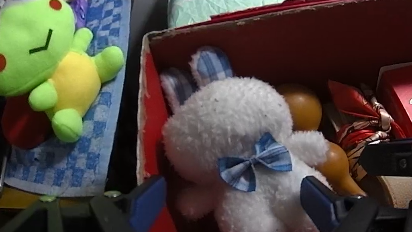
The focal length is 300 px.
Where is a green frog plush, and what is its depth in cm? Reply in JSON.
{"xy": [38, 54], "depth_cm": 27.4}
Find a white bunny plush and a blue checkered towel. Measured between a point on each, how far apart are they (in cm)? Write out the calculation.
White bunny plush: at (246, 122), depth ≈ 16.7 cm
Blue checkered towel: at (98, 130), depth ≈ 34.6 cm
Gap across the image ≈ 18.0 cm
Depth gap = 34.6 - 16.7 = 17.9 cm
Straight-line distance = √(gap across the image² + depth gap²) = √(18.0² + 17.9²) = 25.4 cm
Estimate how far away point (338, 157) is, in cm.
23.9
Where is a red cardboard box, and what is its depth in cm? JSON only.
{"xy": [306, 18], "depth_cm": 21.3}
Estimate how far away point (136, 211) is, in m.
0.104
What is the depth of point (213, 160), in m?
0.168
